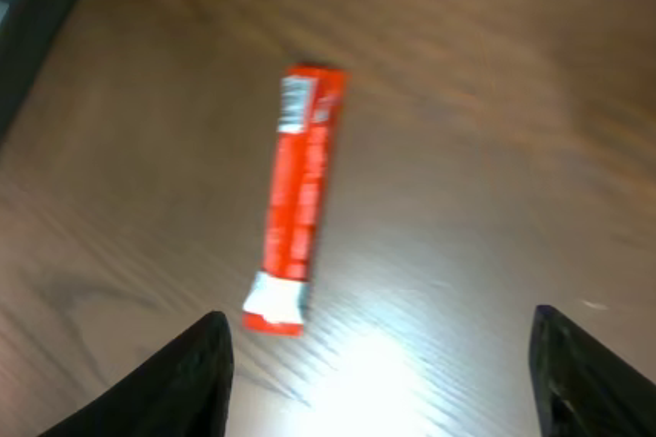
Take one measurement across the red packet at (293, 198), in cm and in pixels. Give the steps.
Actual span ≈ 15.9 cm
Endpoints: (270, 334), (316, 66)
Apparent span = √((316 − 270)² + (334 − 66)²) = 272 px
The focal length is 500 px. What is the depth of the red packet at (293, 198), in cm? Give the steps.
Distance = focal length × actual span / apparent span = 500 × 15.9 / 272 = 29.2 cm
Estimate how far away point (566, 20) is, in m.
0.257
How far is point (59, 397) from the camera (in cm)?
34.2
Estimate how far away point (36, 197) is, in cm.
36.0
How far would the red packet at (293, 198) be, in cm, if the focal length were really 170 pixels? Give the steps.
Distance = focal length × actual span / apparent span = 170 × 15.9 / 272 = 9.9 cm
